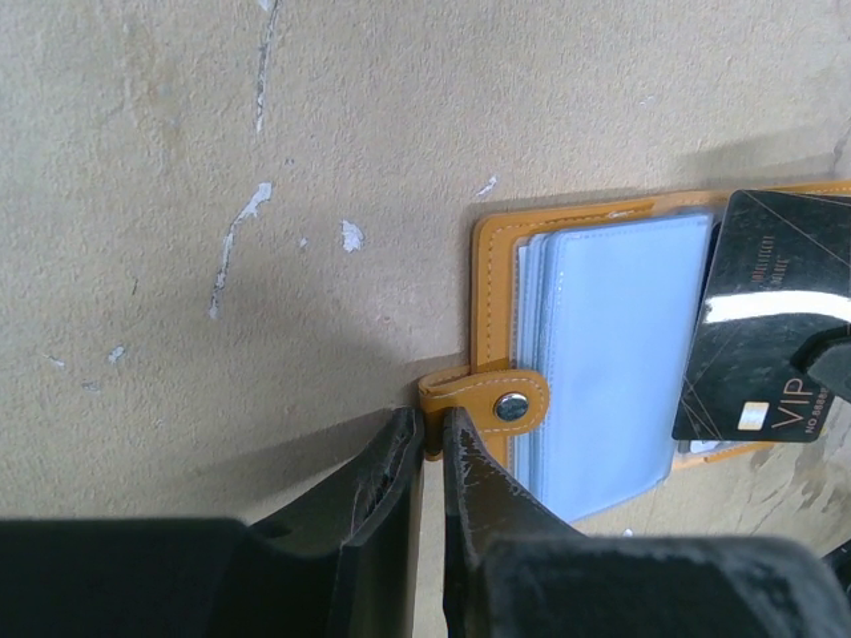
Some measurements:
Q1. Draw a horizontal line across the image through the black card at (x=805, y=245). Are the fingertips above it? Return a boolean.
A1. false

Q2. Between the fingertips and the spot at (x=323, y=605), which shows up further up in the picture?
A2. the fingertips

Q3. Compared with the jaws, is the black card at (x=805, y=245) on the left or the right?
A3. right

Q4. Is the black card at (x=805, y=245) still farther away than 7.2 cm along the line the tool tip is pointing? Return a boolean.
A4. false

